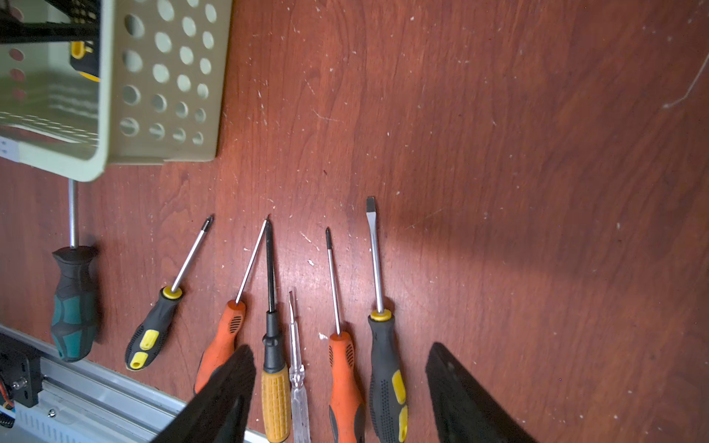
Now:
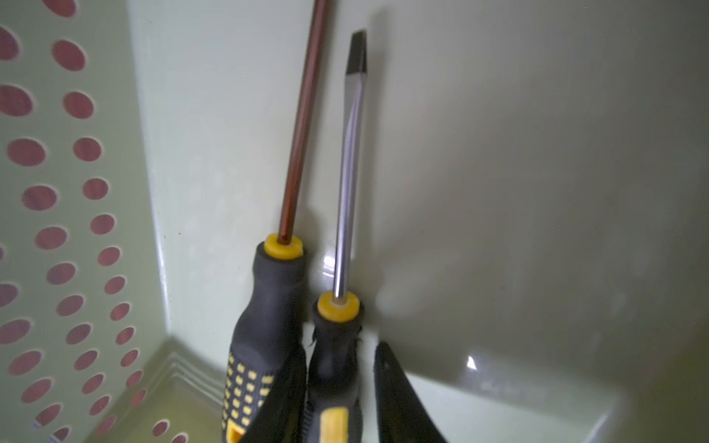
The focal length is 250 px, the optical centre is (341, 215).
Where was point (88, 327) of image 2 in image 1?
out of view
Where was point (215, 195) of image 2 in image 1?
out of view
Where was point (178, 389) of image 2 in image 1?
[54, 115]
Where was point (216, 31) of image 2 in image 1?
out of view
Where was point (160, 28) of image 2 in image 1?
out of view
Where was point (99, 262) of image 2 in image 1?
out of view
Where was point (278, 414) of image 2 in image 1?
on the gripper
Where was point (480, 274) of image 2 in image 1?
out of view
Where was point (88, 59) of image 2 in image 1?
out of view
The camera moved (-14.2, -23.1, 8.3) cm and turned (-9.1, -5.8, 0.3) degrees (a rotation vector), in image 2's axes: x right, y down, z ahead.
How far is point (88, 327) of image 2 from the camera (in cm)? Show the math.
In image 1: out of view, so can't triangulate
Estimated depth ≈ 11.6 cm
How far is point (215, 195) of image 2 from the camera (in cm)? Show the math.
In image 1: out of view, so can't triangulate
Estimated depth ≈ 10.8 cm
